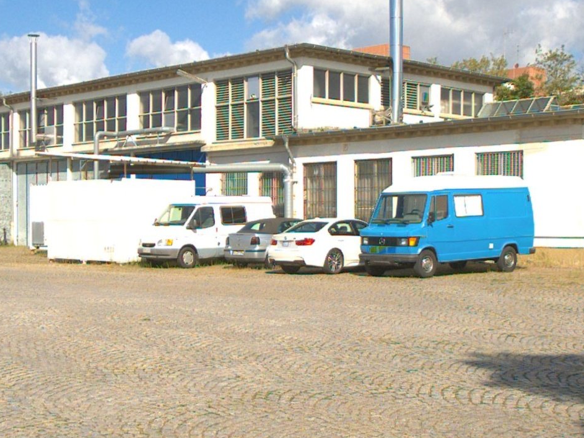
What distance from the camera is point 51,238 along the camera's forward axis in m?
34.8

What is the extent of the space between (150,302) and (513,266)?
12.8 m

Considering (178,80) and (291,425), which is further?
(178,80)

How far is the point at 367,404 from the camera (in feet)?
28.6

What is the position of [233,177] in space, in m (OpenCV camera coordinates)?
(-2.33, -1.56, 39.67)

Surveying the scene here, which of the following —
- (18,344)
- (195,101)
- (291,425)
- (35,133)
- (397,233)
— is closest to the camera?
(291,425)

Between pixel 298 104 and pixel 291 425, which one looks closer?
pixel 291 425

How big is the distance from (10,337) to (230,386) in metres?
4.01

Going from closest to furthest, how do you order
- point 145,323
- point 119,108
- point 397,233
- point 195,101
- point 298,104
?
point 145,323
point 397,233
point 298,104
point 195,101
point 119,108

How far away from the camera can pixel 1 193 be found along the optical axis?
50.1 meters

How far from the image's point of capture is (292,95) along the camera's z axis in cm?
3707

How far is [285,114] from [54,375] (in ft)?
93.2

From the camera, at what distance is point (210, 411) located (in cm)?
818

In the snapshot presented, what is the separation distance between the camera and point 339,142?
34.8m

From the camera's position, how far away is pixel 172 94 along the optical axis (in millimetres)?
44866

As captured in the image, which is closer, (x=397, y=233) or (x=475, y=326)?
(x=475, y=326)

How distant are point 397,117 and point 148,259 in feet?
38.9

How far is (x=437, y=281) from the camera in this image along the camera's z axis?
898 inches

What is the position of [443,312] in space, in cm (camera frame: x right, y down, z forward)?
(237, 141, 1595)

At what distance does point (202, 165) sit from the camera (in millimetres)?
33877

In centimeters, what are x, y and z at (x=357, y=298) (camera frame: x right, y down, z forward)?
(117, 137, 1811)

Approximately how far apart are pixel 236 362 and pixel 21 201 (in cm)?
4186

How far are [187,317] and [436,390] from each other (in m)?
5.89
